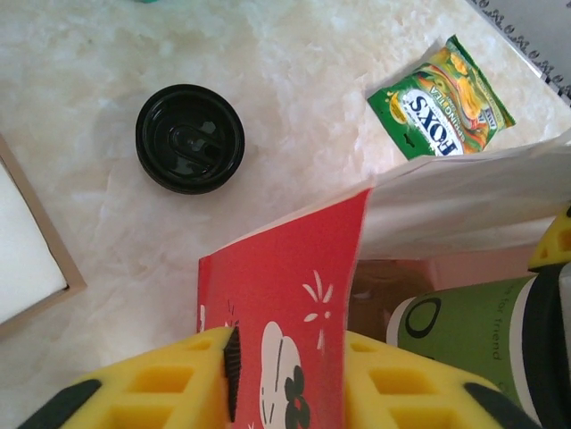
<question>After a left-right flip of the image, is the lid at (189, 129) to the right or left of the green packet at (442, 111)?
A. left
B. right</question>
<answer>B.</answer>
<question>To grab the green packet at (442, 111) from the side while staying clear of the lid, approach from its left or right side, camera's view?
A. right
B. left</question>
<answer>A.</answer>
